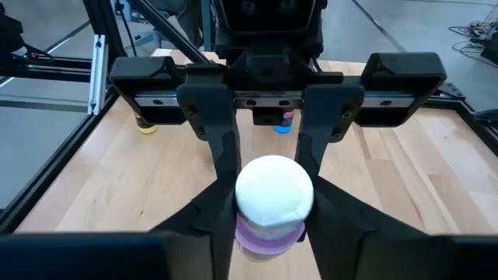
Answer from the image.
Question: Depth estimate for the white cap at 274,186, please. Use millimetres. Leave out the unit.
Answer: 86

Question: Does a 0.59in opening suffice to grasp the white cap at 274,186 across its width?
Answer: No

